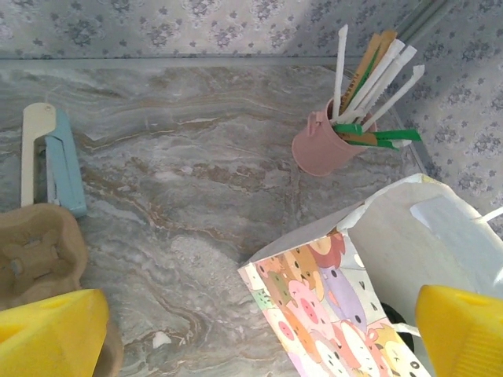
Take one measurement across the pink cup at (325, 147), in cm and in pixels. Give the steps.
Physical size ≈ 9.6 cm
Edges: (307, 121), (340, 167)
Size in the image = √((340 − 307)² + (167 − 121)²) = 57 px
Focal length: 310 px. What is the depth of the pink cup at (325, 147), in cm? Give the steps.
Depth = focal length × physical size / size in the image = 310 × 9.6 / 57 = 52.2 cm
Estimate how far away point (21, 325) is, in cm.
7.0
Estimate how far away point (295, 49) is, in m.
0.650
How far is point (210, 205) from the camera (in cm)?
46.4
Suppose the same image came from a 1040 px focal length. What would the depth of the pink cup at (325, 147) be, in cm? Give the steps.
Depth = focal length × physical size / size in the image = 1040 × 9.6 / 57 = 175.2 cm
